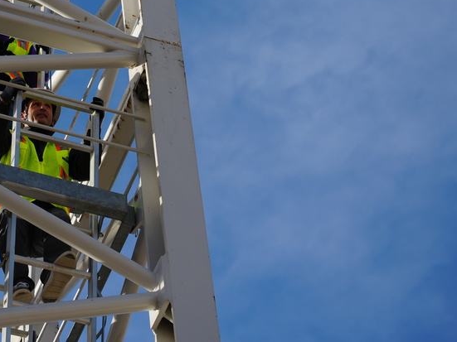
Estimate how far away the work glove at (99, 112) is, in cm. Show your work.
Edge pixels: (97, 97), (100, 126)
Actual size ≈ 15.8 cm
Apparent size = √((100 - 97)² + (126 - 97)²) = 29 px
Focal length ≈ 2140 px
Depth = focal length × actual size / apparent size = 2140 × 15.8 / 29 = 1165.9 cm
